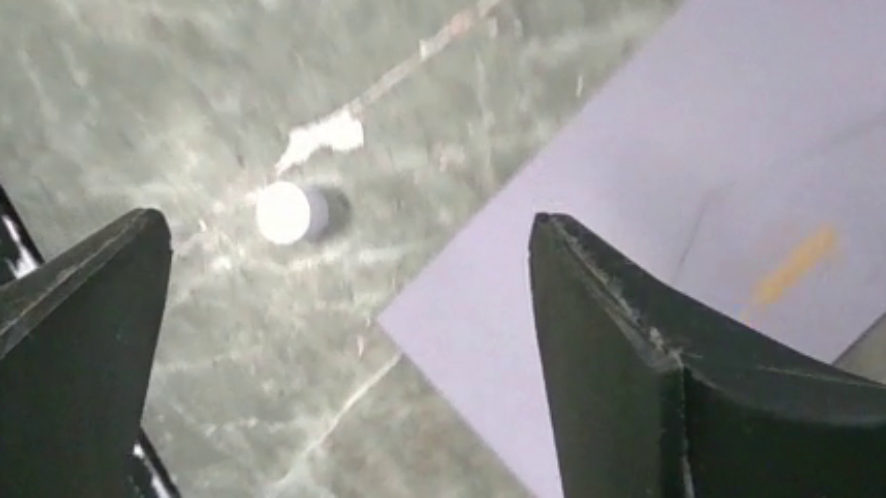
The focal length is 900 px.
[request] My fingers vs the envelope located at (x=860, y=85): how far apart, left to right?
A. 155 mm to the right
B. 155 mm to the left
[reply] A
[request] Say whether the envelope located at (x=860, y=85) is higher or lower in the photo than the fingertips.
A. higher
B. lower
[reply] A
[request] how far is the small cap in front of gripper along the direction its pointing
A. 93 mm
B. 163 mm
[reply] A
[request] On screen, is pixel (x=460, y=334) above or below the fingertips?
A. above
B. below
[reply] B
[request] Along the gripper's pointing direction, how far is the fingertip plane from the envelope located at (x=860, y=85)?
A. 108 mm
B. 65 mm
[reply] A
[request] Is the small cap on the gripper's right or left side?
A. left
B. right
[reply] A
